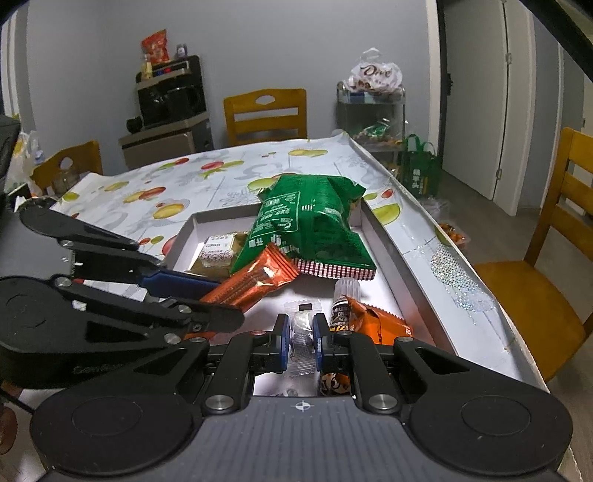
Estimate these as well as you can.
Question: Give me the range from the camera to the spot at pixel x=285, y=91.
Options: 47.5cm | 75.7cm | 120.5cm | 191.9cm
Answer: 120.5cm

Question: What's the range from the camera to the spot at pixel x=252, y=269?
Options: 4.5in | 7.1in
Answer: 7.1in

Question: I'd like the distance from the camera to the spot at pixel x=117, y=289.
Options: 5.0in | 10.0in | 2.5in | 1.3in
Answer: 10.0in

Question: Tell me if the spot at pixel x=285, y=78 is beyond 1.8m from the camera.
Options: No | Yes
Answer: No

